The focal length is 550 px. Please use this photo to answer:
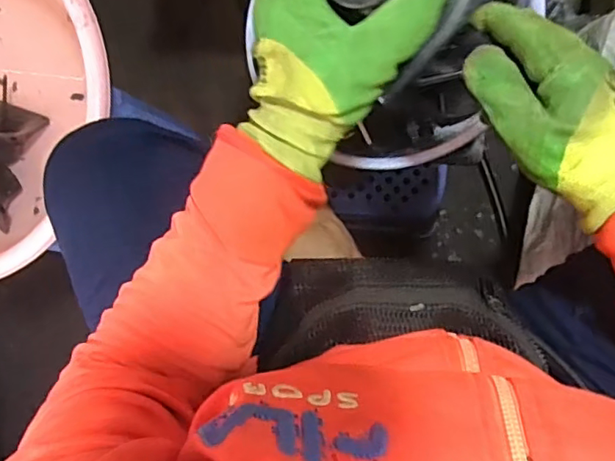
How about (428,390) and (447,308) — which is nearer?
(428,390)

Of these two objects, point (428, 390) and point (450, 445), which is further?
point (428, 390)

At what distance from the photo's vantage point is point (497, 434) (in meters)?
0.23

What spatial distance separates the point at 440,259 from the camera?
113.2cm

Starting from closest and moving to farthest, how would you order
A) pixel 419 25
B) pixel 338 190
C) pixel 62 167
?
pixel 419 25
pixel 62 167
pixel 338 190

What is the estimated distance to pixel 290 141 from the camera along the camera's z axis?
0.32m

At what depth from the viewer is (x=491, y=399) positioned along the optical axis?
0.25 metres

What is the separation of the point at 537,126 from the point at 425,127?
290mm

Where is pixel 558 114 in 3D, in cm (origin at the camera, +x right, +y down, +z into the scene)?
(13.8, -6.3, 33.7)

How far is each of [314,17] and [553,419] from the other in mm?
219

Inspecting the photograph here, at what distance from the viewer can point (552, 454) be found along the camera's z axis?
0.738 feet

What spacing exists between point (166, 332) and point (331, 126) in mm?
150

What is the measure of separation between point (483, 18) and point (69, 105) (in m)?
0.56

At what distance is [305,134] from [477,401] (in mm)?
164

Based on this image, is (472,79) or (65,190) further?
(65,190)

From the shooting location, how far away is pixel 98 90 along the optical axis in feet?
1.96

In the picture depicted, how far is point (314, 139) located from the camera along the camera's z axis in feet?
1.04

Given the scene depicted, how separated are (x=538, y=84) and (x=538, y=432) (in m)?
0.20

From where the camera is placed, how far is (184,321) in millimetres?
316

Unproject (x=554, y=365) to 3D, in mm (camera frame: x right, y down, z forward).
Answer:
(159, 90, 375)

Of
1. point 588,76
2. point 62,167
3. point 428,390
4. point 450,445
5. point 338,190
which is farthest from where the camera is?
point 338,190

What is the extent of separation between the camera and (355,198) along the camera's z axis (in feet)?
2.76

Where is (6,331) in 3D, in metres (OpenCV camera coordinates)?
(-0.682, 0.229, 1.159)
